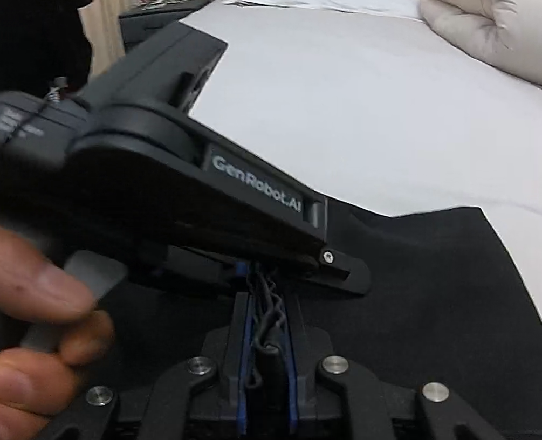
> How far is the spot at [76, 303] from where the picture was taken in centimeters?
approximately 8 centimeters
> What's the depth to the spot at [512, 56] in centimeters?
approximately 67 centimeters
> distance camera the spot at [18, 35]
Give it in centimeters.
approximately 82 centimeters
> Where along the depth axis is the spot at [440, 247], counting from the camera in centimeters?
approximately 19 centimeters
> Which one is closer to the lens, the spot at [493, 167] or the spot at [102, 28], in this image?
the spot at [493, 167]
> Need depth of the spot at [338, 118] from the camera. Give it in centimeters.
approximately 42 centimeters
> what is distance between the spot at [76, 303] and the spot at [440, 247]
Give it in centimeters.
approximately 20 centimeters
